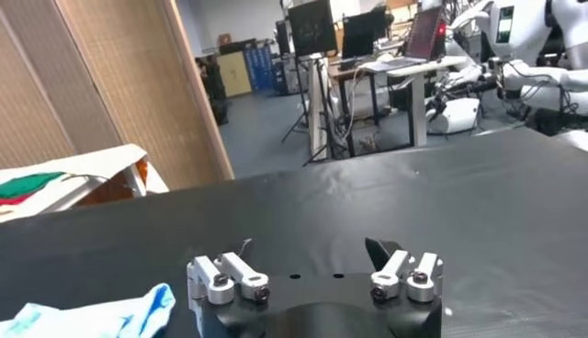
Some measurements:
What's the range from the camera to the spot at pixel [33, 250]? (Unit: centimetres) 55.6
What's the range from the camera to the spot at pixel [87, 75]? (Unit: centimetres) 167.7
What's the range from the camera to the spot at pixel [43, 287]? (Unit: centimetres) 44.4
What's the range from the camera to the spot at pixel [289, 100]? (Unit: centimetres) 569.7
What's the range from the camera to the spot at pixel [483, 235]? (Unit: centimetres) 34.9
